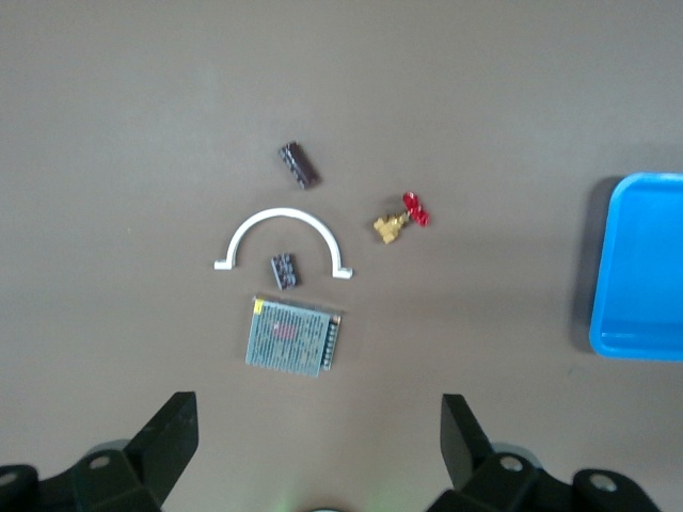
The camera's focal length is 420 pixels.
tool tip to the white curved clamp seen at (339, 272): 0.432 m
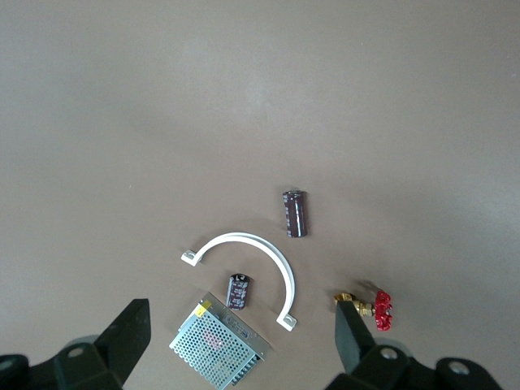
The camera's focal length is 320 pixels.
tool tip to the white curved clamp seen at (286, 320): 0.326 m
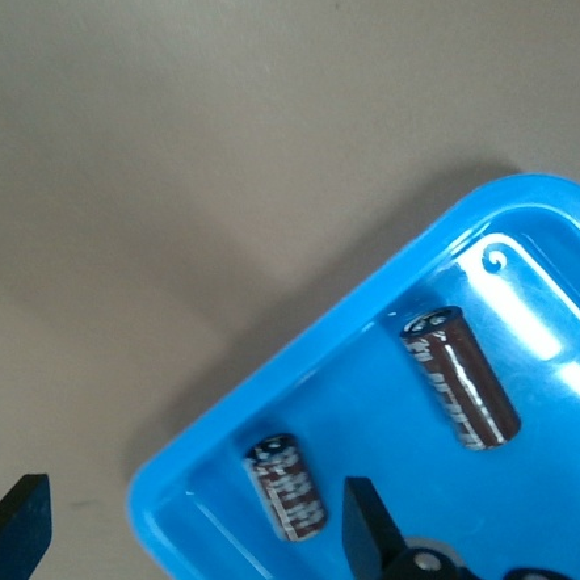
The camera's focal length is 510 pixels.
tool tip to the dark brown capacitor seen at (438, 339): 0.126 m
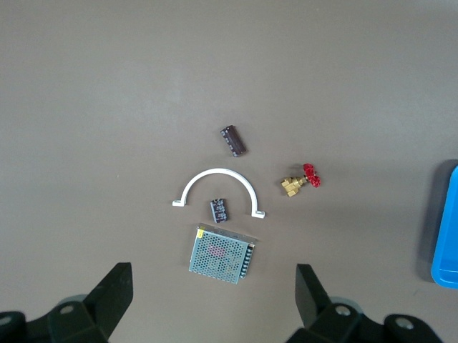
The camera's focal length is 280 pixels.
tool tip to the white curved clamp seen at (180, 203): 0.442 m
